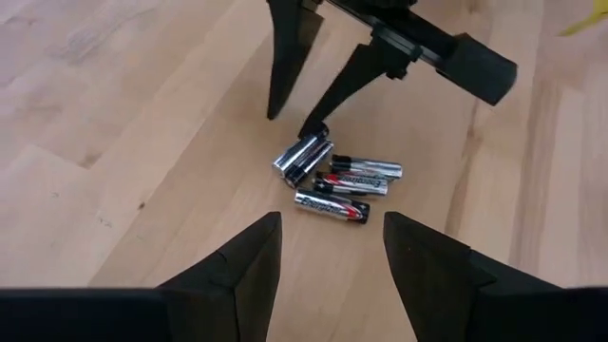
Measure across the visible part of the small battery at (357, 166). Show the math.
Real size: about 5.1 cm
Endpoints: (330, 163), (402, 172)
Size in the image = sqrt((402 - 330)^2 + (172 - 163)^2) = 73 px
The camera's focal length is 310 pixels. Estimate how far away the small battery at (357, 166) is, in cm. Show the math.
Distance = focal length * real size / size in the image = 310 * 5.1 / 73 = 21.7 cm
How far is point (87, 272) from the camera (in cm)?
17.9
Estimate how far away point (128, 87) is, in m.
0.236
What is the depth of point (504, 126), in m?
0.260
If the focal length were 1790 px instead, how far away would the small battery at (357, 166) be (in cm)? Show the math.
Distance = focal length * real size / size in the image = 1790 * 5.1 / 73 = 125.1 cm
